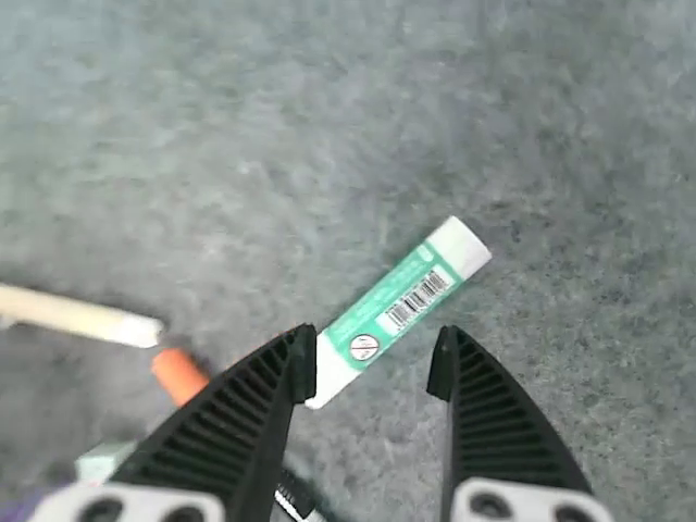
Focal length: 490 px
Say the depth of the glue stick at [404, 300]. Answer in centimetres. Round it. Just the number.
17
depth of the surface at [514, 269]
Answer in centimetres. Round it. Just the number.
18
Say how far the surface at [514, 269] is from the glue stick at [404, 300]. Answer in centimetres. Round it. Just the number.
4
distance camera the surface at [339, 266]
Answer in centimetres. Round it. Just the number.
19
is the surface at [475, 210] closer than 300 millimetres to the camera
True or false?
True.
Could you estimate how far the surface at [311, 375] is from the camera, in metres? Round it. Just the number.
0.13
